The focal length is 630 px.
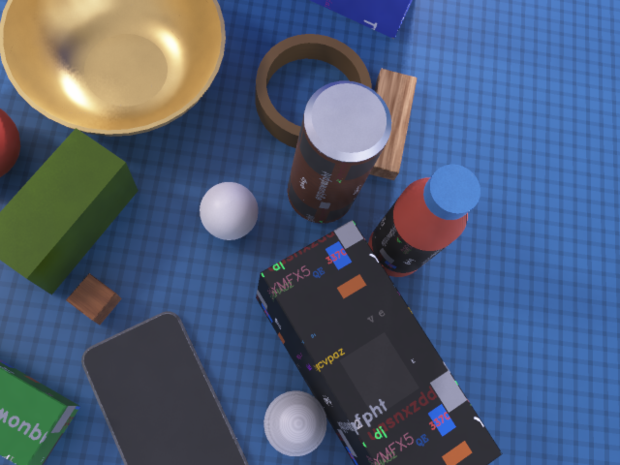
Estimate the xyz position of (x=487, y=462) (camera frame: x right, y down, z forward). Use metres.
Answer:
(0.104, 0.135, 0.369)

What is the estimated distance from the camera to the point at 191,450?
1.410 ft

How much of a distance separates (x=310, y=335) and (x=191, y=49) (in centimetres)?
26.2

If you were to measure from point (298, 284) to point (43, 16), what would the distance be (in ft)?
0.97

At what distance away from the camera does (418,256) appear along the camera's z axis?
424 millimetres

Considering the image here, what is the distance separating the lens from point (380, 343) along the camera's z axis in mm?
381

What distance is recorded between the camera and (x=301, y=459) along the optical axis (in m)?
0.44

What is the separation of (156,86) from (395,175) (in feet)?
0.67

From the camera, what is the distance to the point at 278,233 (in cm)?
48.7

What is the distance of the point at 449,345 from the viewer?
47.9 cm

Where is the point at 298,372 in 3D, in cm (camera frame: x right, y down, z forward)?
(-0.8, 10.2, 46.0)

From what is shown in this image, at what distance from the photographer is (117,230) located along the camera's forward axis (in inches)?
18.67

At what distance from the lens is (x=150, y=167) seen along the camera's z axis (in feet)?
1.61

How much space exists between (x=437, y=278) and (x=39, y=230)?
0.29 metres

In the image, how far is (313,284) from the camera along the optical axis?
387mm

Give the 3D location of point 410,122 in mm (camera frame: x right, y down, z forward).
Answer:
(84, -92, 527)
